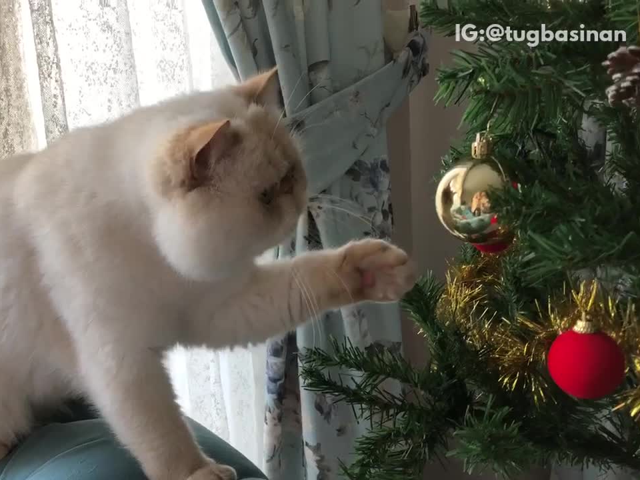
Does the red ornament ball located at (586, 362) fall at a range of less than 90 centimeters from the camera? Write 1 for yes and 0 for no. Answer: 1
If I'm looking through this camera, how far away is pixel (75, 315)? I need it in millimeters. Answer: 920 millimeters.
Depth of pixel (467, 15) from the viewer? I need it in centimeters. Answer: 72.9 centimeters.
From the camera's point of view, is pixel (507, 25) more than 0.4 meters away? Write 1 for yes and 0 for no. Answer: 1
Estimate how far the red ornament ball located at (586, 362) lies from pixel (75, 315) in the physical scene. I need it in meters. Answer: 0.476 meters.
